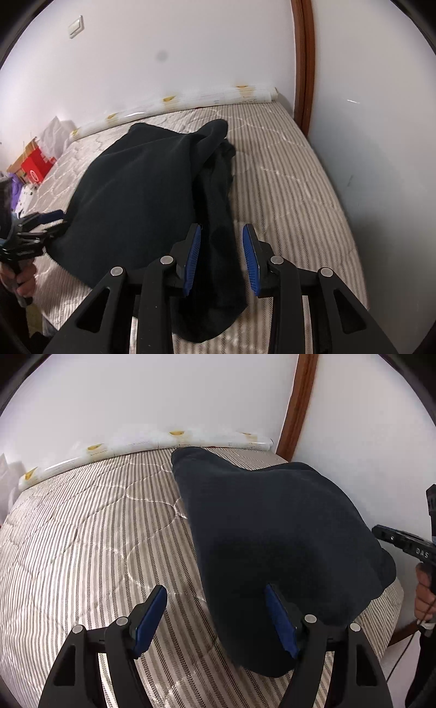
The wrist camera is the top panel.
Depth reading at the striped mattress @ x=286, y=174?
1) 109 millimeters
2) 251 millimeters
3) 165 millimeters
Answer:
2
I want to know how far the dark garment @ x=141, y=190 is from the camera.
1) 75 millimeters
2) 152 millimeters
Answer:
2
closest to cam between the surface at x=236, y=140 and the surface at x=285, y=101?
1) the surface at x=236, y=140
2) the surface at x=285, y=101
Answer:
1
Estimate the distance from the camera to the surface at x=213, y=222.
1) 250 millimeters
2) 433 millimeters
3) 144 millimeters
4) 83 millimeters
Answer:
3
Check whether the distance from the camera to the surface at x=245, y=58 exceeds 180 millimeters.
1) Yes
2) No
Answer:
1
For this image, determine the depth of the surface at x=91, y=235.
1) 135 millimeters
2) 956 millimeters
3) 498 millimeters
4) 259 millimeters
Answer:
1
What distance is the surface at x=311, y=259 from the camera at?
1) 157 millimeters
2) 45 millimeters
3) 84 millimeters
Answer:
1
